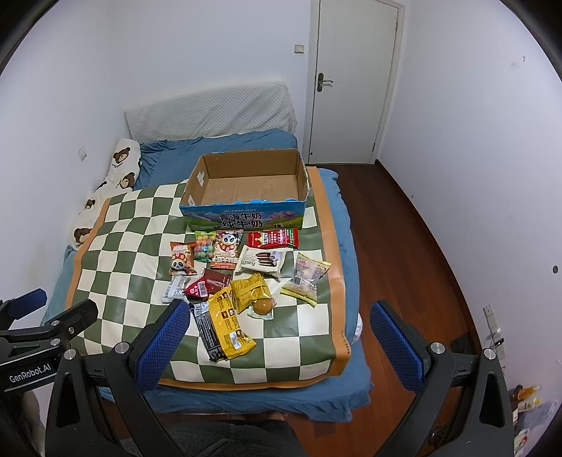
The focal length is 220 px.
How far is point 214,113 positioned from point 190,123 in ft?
0.742

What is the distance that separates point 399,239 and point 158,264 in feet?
5.458

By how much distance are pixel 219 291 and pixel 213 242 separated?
0.465 feet

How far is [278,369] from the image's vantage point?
405 millimetres

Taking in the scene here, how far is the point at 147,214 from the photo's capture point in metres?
0.624

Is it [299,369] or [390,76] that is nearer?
[299,369]

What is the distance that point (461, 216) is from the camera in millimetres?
1140

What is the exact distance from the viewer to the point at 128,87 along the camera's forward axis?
46.03 inches

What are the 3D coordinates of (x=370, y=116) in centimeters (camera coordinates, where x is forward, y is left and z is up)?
(169.7, -86.3, 115.5)

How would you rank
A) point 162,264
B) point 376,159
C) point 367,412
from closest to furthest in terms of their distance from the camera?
point 162,264 < point 367,412 < point 376,159

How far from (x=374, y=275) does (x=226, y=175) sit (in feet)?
3.835

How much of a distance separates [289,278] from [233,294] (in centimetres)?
13.7

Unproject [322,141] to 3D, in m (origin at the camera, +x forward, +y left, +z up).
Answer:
(1.914, -0.422, 0.933)

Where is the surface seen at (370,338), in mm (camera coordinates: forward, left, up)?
(1073, -523, -571)

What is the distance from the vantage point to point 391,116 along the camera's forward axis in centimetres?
163.4

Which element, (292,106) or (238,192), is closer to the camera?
(238,192)

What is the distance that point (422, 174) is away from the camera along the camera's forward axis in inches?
58.37

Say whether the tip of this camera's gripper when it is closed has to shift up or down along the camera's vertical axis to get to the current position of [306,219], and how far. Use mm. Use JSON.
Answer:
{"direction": "up", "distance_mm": 88}

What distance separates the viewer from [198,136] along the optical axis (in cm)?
166.9

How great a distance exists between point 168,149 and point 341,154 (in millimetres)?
1656

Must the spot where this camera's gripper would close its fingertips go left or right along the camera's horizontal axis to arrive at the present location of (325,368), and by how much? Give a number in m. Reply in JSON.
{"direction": "right", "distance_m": 0.106}

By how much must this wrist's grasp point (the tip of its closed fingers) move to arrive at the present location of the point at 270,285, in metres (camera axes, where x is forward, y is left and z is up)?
(0.369, 0.020, -0.072)

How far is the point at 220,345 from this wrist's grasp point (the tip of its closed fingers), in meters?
0.334

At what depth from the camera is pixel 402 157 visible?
1680 mm

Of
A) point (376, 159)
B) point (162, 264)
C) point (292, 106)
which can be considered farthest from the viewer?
point (376, 159)

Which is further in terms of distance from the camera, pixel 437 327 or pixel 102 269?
pixel 437 327

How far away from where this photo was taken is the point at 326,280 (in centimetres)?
49.9
